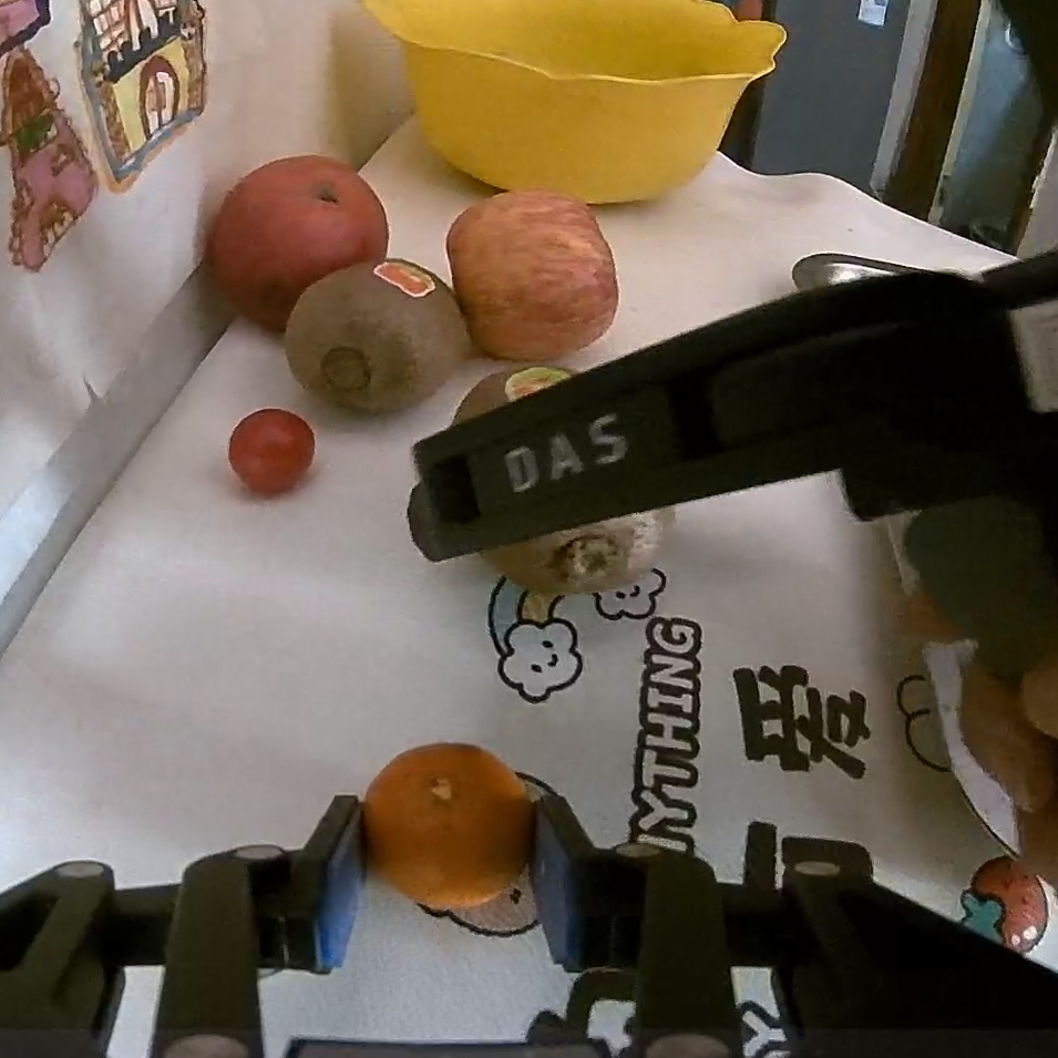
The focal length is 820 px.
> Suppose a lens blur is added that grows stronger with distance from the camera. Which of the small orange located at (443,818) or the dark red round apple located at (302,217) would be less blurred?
the small orange
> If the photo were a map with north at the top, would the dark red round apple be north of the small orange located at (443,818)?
yes
